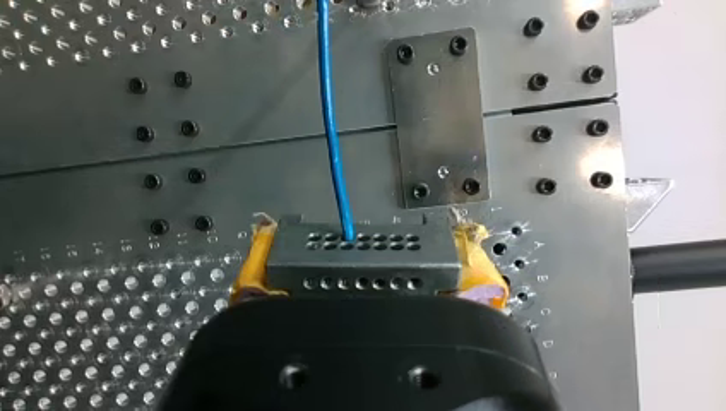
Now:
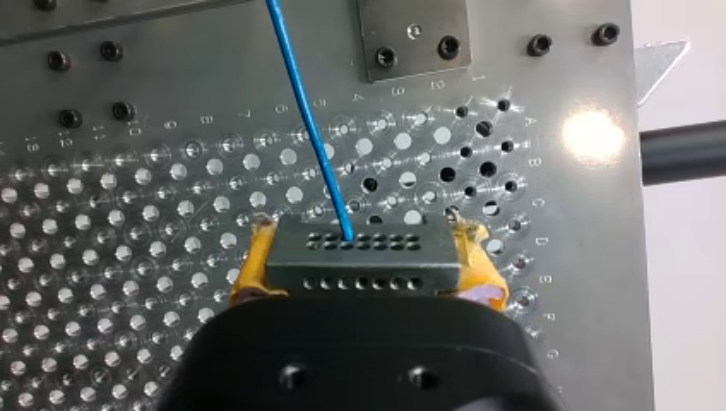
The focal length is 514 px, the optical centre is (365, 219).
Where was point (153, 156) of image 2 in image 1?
[226, 259]
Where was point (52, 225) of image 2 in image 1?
[137, 311]
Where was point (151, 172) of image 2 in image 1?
[224, 271]
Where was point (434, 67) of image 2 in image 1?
[459, 200]
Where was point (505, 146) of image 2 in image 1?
[518, 263]
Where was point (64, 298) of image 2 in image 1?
[143, 371]
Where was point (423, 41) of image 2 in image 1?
[451, 179]
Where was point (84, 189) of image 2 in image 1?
[167, 283]
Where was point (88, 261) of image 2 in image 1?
[166, 342]
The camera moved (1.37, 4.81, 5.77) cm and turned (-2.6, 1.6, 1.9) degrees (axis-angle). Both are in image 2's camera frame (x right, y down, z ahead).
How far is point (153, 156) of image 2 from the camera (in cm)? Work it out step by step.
Same point in image 1: (226, 259)
Lens distortion: small
Corrected for the turn = (226, 259) rotated by (2.6, -1.6, -1.9) degrees = (212, 241)
Disparity in y = 241 - 156 = 85 px
Pixels from centre = 241 - 219 = 22 px
Depth = (focal length · move down - pixels from centre · move ahead) / disparity = (514 · 4.81 - 22 · 5.77) / 85 = (2472.34 - 126.94) / 85 = 2345.4 / 85 = 27.6 cm
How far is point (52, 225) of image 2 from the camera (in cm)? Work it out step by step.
Same point in image 1: (137, 311)
Lens distortion: small
Corrected for the turn = (137, 311) rotated by (2.6, -1.6, -1.9) degrees = (124, 296)
Disparity in x = 124 - 52 = 72 px
Pixels from centre = 124 - 365 = -241 px
Depth = (focal length · move right - pixels from centre · move ahead) / disparity = (514 · 1.37 - (-241) · 5.77) / 72 = (704.18 - (-1390.57)) / 72 = 2094.75 / 72 = 29.1 cm
